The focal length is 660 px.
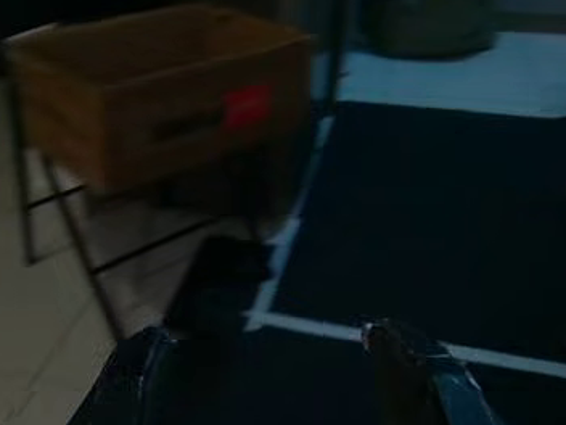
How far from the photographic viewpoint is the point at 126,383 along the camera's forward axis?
0.08m

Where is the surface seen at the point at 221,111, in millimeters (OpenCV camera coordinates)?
(-104, -167, 1110)

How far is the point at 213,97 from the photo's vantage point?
108.5 cm

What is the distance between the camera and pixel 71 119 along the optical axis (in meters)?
1.01

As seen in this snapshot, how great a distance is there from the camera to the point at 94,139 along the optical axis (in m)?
0.98

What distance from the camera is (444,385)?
8.3 cm

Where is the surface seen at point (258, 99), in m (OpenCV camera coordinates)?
(-0.044, -0.196, 1.161)

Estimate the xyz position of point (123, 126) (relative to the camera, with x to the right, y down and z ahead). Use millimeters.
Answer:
(-241, -130, 987)

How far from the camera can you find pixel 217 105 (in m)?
1.10

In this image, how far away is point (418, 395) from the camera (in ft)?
0.28

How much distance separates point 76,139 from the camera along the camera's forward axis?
1.02 metres

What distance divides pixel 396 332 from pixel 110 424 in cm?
4.6

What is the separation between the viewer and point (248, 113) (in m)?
1.16
